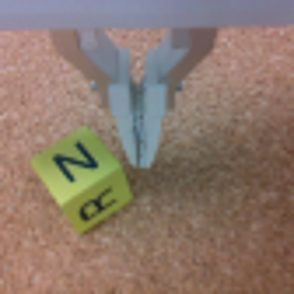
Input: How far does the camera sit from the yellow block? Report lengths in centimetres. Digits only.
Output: 17.3
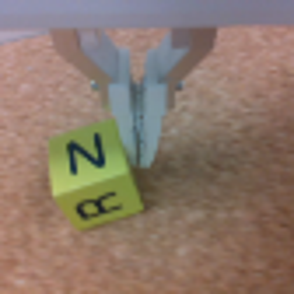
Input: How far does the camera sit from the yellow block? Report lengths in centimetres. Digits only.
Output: 15.6
